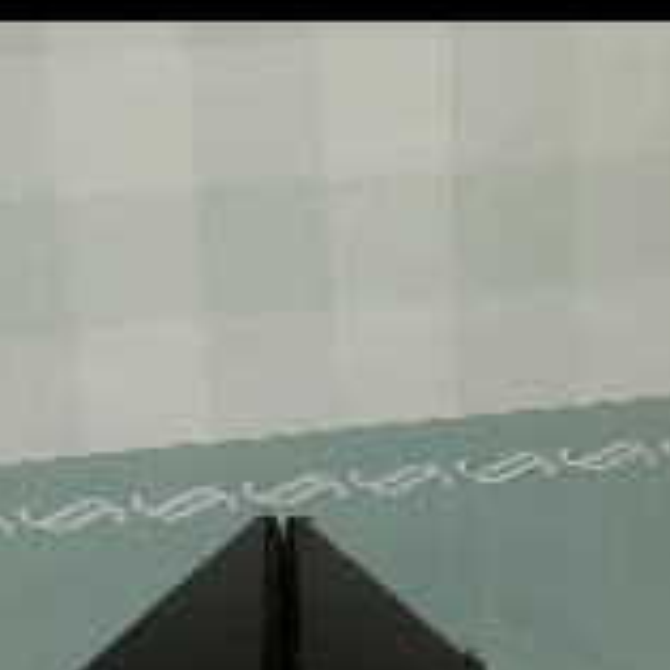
What's the camera's distance to point column 232, row 381 (cm)? Return JSON. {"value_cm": 31.7}
Let me know the depth of point column 403, row 454. (in cm) Return JSON. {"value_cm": 33.0}
From this vantage point, how far off is point column 433, row 514 (cm)? Return JSON. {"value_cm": 33.4}
